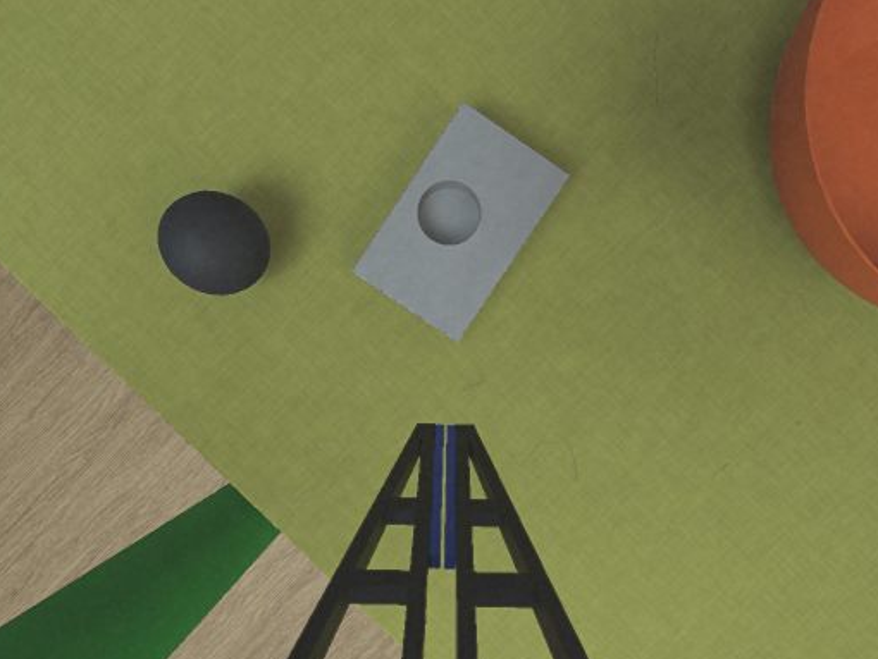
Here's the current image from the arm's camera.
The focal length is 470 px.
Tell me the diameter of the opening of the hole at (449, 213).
~2.8 cm.
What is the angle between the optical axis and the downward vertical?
~2 deg.
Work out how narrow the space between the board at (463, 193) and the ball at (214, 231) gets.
~3.6 cm.
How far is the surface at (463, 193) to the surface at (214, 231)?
~10.5 cm.
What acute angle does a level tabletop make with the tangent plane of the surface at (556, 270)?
~0 deg.
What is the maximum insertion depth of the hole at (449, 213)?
~1.0 cm.
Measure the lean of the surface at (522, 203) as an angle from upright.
~90 deg.
